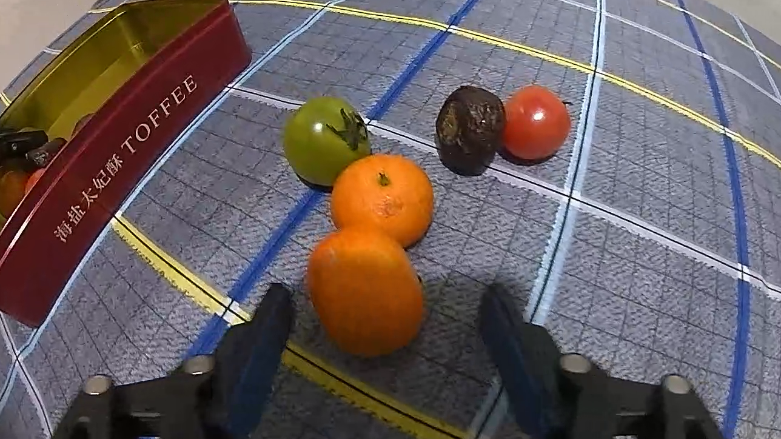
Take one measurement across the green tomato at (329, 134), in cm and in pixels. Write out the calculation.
Physical size ≈ 3.6 cm
Opposite edges: (292, 169), (356, 110)
Size in the image = √((356 − 292)² + (169 − 110)²) = 87 px
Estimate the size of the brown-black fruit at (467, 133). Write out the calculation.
Physical size ≈ 3.8 cm
Opposite edges: (460, 175), (477, 86)
Size in the image = √((477 − 460)² + (175 − 86)²) = 91 px
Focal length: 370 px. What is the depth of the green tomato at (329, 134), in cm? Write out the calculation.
Distance from the camera = focal length × physical size / size in the image = 370 × 3.6 / 87 = 15.3 cm
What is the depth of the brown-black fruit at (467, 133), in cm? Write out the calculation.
Distance from the camera = focal length × physical size / size in the image = 370 × 3.8 / 91 = 15.5 cm
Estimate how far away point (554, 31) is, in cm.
23.2
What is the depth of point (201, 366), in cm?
7.0
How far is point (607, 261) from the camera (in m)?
0.130
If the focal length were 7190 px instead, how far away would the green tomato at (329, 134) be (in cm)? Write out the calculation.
Distance from the camera = focal length × physical size / size in the image = 7190 × 3.6 / 87 = 297.5 cm
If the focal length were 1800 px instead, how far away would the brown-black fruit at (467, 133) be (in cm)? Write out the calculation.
Distance from the camera = focal length × physical size / size in the image = 1800 × 3.8 / 91 = 75.2 cm
